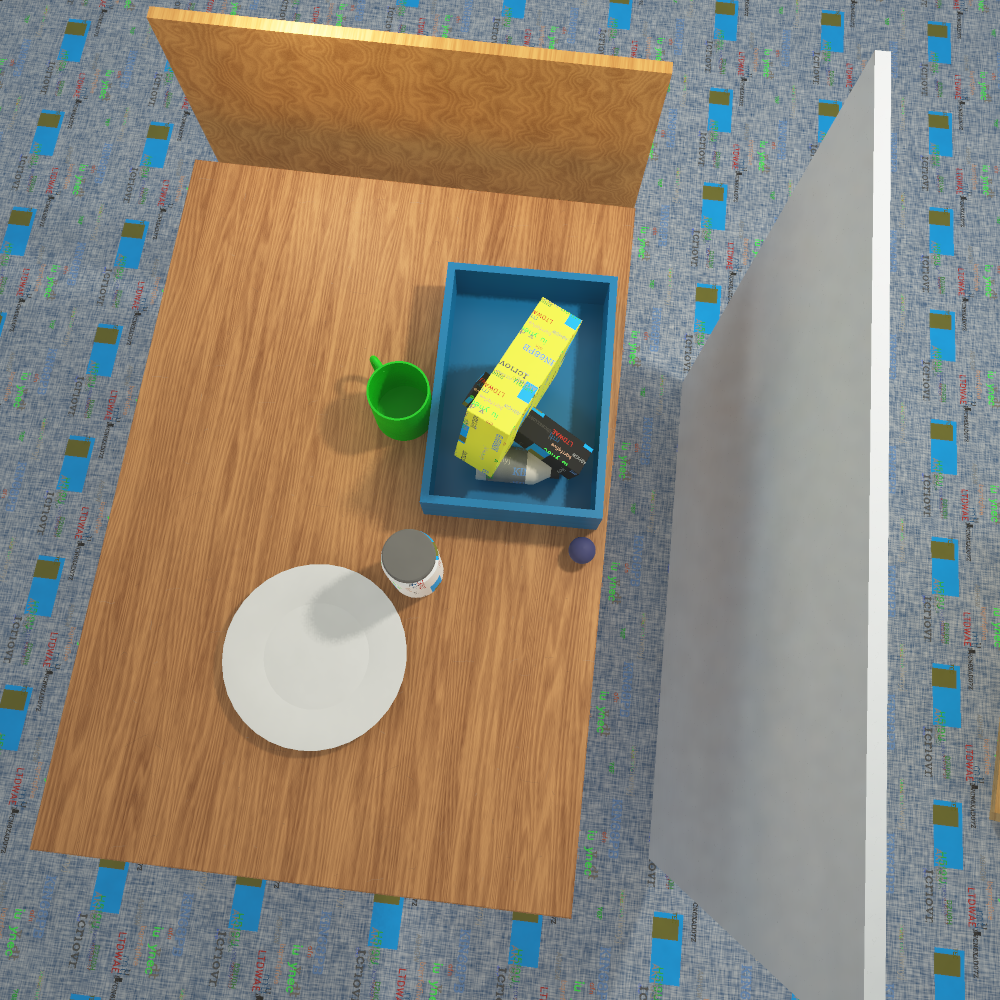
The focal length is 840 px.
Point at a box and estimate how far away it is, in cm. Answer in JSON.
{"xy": [516, 386], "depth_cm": 108.9}
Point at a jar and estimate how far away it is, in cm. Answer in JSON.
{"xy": [412, 563], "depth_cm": 110.2}
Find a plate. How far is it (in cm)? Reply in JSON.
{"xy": [314, 657], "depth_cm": 120.4}
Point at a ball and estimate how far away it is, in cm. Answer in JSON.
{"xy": [582, 550], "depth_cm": 120.9}
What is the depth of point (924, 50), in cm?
233.9
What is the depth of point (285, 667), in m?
1.20
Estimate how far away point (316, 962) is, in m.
1.76
